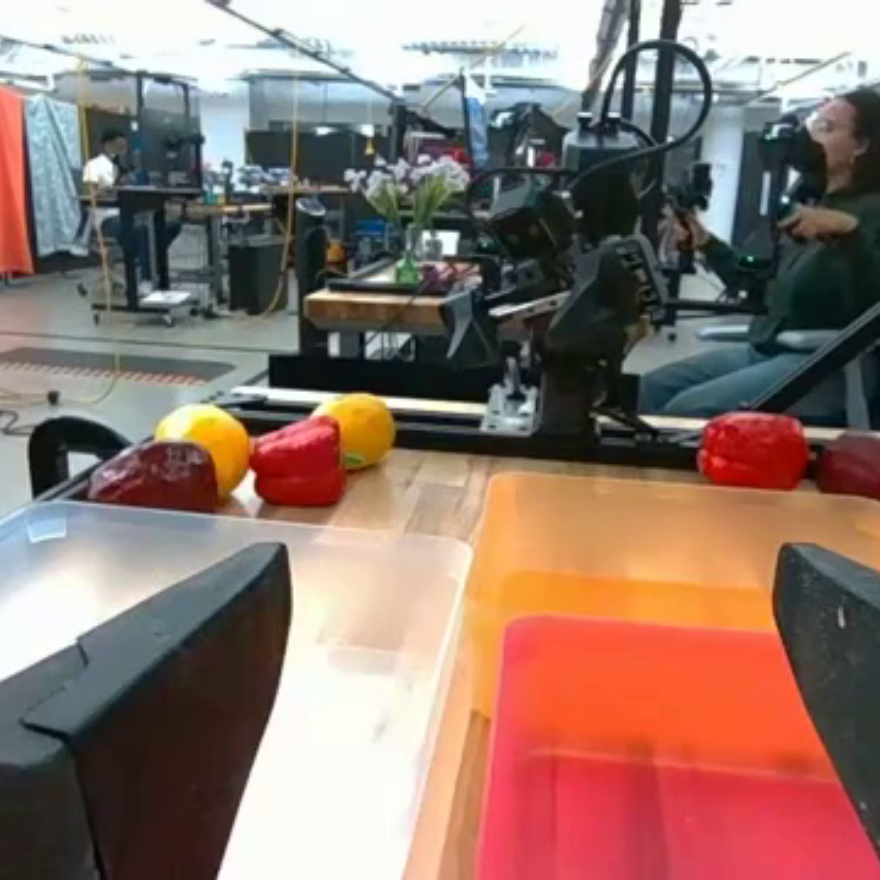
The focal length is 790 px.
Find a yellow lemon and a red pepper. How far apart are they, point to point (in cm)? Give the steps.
Yellow lemon: at (201, 424), depth ~ 59.7 cm
Red pepper: at (754, 441), depth ~ 66.6 cm
Offset in the image plane ~ 44.2 cm
Depth offset = 66.6 - 59.7 = 6.9 cm
Distance = sqrt(offset in the image plane**2 + depth offset**2) = sqrt(44.2**2 + 6.9**2) = 44.7 cm
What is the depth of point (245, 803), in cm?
32.4
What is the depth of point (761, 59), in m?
4.44
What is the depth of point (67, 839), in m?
0.06
